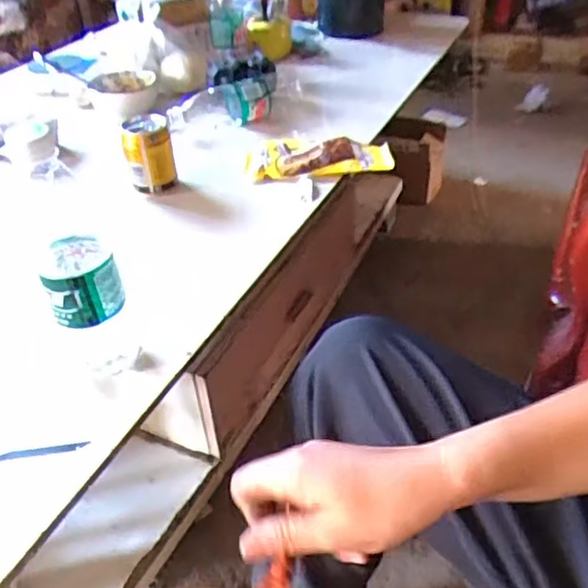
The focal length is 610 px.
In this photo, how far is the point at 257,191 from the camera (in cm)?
82.9

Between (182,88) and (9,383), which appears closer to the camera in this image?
(9,383)

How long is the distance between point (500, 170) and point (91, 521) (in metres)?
1.361

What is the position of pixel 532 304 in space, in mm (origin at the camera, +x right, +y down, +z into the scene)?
(489, 22, 1250)

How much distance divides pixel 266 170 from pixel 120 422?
1.468 feet

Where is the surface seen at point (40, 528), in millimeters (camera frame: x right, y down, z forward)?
(-186, 172, 446)

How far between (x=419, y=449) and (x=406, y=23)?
1305 mm

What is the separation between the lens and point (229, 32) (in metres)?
1.127

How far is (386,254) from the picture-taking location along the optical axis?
4.447 ft

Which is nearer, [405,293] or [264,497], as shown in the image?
[264,497]

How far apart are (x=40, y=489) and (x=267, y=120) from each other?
0.702 metres

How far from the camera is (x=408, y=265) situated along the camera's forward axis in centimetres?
136.3

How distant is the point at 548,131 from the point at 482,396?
172.5 centimetres

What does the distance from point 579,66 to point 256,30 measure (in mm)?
1347

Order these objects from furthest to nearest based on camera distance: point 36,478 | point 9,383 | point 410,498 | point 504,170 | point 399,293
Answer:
point 504,170 > point 399,293 > point 9,383 > point 36,478 > point 410,498

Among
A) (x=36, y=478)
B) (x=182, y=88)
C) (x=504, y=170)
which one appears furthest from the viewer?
(x=504, y=170)

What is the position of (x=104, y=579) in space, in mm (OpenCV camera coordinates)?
(-239, 360, 766)

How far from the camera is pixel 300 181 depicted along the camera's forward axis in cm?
82.1

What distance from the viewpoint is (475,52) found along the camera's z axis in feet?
7.599

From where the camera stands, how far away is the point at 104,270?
0.500m

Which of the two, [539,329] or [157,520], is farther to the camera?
[539,329]

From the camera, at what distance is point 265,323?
37.64 inches

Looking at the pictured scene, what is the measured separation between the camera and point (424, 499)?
338 millimetres
